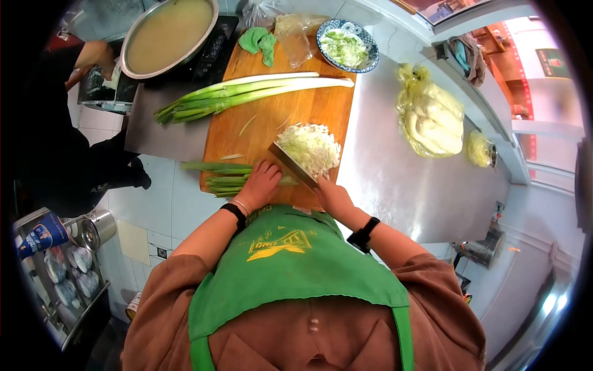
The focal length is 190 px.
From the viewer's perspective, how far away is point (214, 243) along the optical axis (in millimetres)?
329

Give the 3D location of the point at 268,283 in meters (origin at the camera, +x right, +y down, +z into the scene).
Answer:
(-0.030, 0.089, 0.155)

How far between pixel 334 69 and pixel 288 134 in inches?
11.00

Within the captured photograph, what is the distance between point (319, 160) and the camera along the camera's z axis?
1.899ft

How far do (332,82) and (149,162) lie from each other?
4.576ft

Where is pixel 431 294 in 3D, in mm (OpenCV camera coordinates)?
(209, 172, 212)

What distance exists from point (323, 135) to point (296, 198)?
0.218 meters

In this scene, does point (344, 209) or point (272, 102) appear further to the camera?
point (272, 102)

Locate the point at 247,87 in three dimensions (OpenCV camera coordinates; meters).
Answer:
(-0.157, -0.288, 0.491)

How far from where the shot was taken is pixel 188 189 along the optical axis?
1.246m

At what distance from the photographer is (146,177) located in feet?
3.598

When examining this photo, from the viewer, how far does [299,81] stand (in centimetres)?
52.1

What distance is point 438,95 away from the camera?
0.559m

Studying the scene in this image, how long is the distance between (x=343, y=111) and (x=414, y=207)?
1.818 ft

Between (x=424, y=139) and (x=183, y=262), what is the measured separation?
87.0 cm

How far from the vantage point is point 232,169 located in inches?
20.96

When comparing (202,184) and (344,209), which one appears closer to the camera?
(344,209)

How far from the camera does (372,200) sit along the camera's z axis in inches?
28.37

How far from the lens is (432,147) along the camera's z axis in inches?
26.54

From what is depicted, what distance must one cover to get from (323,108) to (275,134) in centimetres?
17.6
